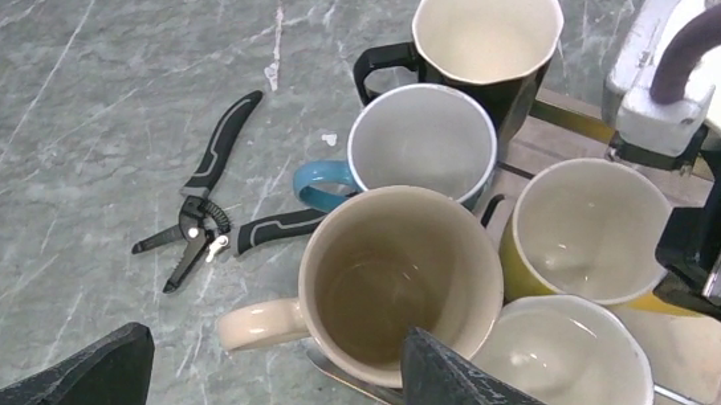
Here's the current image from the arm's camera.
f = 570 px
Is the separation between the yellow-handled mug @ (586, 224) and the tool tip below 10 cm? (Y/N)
N

